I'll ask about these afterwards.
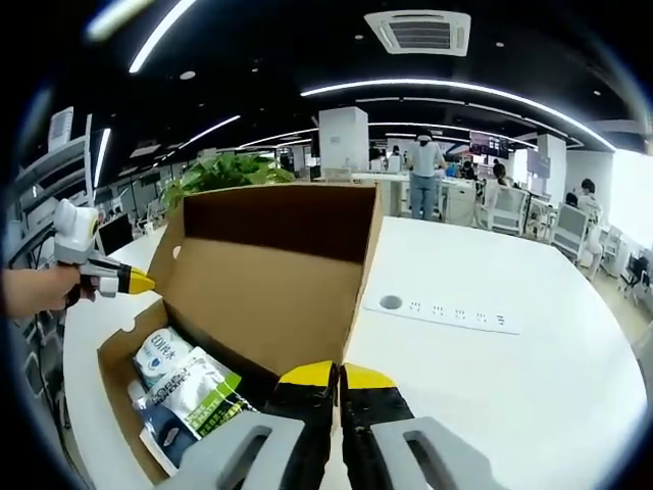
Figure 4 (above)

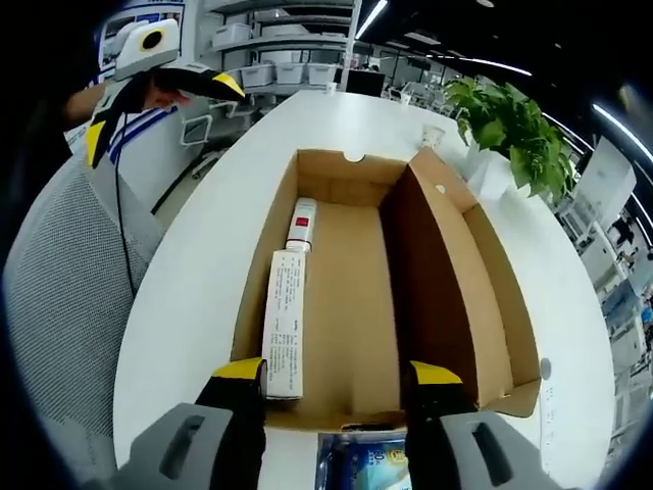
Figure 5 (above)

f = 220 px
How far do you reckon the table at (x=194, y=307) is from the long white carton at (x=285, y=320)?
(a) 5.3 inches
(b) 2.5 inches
(a)
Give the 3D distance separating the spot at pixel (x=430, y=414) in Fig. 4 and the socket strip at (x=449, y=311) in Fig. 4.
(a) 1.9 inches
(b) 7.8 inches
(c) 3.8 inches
(b)
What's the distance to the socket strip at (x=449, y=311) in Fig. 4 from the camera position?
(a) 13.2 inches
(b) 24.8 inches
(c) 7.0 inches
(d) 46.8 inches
(a)
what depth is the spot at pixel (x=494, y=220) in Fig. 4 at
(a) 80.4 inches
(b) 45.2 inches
(a)
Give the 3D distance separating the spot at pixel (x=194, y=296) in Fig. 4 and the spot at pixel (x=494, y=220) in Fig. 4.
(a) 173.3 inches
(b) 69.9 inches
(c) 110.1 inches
(c)
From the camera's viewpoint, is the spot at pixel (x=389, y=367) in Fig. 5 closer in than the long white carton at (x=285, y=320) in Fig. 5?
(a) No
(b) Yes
(a)
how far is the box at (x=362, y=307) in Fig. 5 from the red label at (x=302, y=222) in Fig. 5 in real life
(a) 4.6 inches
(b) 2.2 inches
(a)
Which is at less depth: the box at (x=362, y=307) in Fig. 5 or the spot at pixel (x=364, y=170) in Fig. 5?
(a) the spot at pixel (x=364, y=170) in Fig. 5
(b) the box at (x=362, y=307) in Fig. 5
(b)
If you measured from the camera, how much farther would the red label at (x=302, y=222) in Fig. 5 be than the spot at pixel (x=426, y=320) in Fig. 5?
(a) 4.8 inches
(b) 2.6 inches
(b)
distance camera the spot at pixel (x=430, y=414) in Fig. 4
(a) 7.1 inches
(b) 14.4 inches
(a)
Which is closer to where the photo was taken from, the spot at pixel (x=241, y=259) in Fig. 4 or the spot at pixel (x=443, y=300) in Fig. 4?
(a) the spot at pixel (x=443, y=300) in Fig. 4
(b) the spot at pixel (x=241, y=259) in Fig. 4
(b)
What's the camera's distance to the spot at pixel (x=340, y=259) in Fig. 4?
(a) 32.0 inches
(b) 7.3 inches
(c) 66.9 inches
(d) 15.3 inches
(b)
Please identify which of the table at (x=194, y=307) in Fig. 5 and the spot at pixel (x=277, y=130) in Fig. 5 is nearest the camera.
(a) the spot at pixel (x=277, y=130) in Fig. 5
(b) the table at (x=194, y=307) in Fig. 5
(b)
